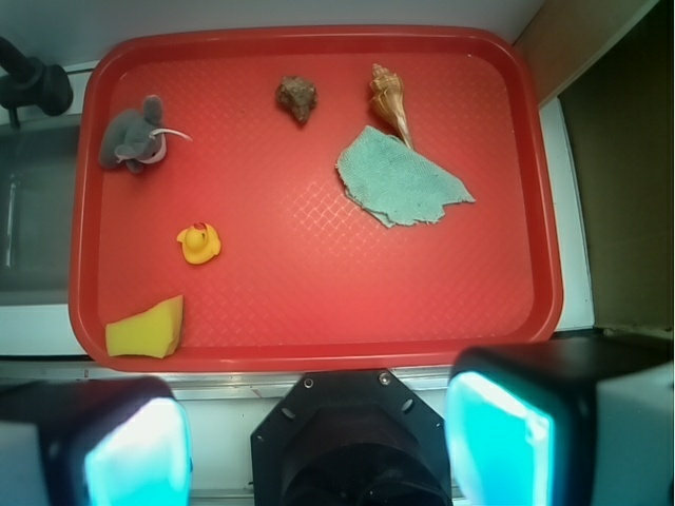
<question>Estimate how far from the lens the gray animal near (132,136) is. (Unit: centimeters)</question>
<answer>Approx. 26.8 centimeters</answer>
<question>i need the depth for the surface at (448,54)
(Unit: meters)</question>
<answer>Approx. 0.310 meters</answer>
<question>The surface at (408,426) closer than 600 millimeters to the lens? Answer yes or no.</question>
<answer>Yes</answer>
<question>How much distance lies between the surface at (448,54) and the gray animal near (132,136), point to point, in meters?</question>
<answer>Approx. 0.286 meters</answer>
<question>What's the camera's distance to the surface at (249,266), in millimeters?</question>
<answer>Approx. 290 millimeters</answer>
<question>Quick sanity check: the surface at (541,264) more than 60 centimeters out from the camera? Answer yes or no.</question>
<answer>No</answer>
